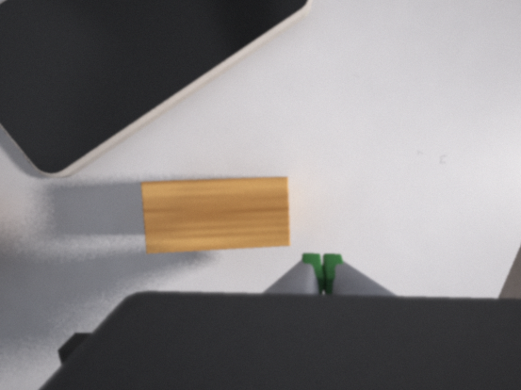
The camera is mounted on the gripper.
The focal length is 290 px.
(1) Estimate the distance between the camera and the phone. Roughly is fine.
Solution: Maybe 13 centimeters.
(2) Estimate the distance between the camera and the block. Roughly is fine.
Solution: Maybe 11 centimeters.
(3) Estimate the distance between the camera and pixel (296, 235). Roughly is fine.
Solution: Maybe 15 centimeters.
